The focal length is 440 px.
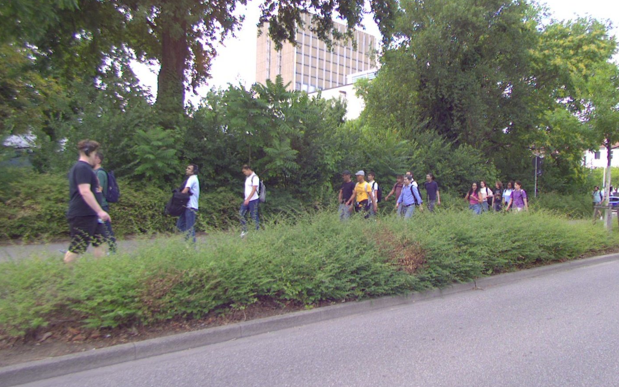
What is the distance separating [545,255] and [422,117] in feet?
48.5

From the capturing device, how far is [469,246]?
7.01 meters

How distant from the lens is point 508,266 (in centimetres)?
766

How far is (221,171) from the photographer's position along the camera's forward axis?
1222cm

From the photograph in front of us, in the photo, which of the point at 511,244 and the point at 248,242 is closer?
the point at 248,242

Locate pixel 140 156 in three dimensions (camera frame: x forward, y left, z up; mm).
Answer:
(10436, 3871, 819)

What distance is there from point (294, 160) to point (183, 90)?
4.56m

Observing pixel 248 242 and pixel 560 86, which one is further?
pixel 560 86

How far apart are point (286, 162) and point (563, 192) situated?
17954 millimetres

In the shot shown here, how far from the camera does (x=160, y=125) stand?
37.8 feet

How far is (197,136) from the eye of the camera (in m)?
12.6

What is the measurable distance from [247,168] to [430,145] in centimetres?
1012

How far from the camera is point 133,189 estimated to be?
10605mm

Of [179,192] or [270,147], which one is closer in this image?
[179,192]

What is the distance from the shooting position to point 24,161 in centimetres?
997

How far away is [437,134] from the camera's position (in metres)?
18.8

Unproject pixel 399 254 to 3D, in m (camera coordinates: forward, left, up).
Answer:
(6.47, -1.36, -0.88)

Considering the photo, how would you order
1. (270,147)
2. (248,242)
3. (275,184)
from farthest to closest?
(275,184) → (270,147) → (248,242)

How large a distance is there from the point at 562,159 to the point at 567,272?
66.6ft

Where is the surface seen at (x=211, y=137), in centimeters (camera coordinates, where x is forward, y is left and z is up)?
(1163, 252, 141)

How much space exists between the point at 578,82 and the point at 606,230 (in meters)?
4.66

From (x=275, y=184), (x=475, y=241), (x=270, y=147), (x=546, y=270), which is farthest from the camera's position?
(x=275, y=184)

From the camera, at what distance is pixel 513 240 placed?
7.69 meters
